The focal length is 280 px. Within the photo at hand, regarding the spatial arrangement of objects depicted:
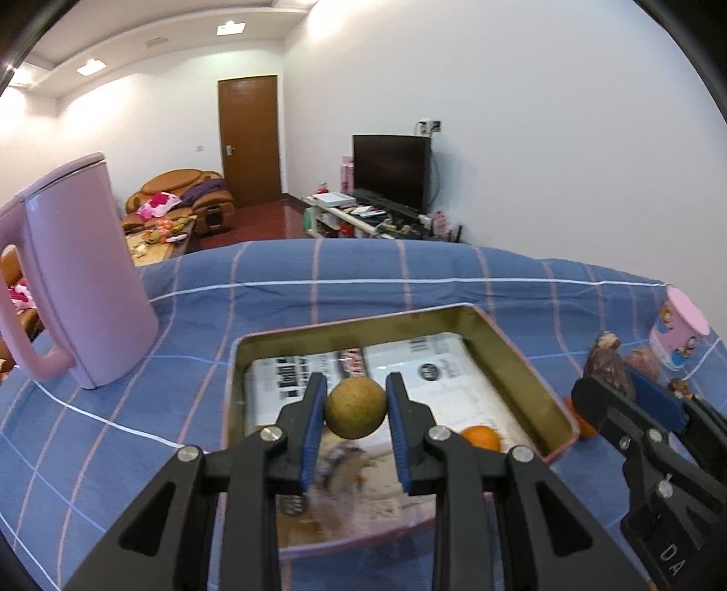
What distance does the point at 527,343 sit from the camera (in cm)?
25.0

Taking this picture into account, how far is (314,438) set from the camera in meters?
0.085

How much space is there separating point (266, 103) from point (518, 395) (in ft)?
14.646

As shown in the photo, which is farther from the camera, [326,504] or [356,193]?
[356,193]

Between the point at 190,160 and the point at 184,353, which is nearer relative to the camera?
the point at 184,353

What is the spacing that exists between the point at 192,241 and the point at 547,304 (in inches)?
78.41

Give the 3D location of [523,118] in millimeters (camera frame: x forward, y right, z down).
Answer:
(834, 737, -848)

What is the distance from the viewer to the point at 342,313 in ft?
0.861

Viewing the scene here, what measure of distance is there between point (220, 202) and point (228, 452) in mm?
3186

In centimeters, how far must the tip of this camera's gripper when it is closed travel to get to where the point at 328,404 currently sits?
2.6

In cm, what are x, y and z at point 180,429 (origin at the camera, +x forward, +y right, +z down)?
(16.7, -13.3, 9.0)

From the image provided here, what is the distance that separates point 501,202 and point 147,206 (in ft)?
10.794

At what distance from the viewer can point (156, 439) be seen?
15.5 centimetres

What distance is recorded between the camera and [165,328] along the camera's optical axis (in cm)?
26.8

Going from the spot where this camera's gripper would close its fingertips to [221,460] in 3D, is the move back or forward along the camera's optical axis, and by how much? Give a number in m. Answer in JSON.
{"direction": "back", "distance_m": 0.063}

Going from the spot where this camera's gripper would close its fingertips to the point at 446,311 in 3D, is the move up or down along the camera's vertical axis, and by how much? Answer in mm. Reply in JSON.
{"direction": "up", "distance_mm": 35}

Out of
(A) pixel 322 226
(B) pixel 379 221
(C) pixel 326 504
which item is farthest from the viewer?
(A) pixel 322 226

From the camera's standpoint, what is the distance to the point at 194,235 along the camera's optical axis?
5.667 feet

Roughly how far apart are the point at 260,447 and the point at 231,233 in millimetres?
3220

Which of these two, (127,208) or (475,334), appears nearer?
(475,334)

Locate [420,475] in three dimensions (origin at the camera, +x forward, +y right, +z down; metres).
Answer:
(0.067, 0.018, 0.046)

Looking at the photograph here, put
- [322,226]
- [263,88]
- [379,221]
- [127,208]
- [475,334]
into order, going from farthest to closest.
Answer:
[263,88] > [127,208] > [322,226] > [379,221] > [475,334]

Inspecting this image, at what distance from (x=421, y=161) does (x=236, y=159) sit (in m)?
3.181

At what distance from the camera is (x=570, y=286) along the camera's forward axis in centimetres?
26.2

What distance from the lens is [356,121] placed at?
1.911 metres

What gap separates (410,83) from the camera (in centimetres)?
128.9

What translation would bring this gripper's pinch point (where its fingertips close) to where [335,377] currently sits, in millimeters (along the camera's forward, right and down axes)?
(86, -16, 17)
